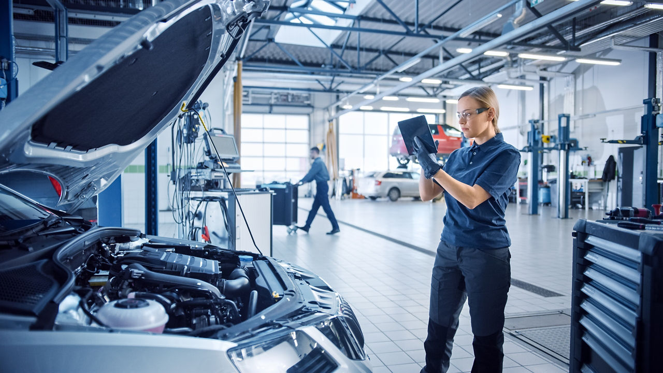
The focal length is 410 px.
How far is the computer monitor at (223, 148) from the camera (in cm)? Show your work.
Endpoints: (207, 144), (236, 144)
Real span ≈ 31.8 cm
Span in the image = 236 − 207 = 29 px
Distance = focal length × real span / span in the image = 410 × 31.8 / 29 = 449.6 cm
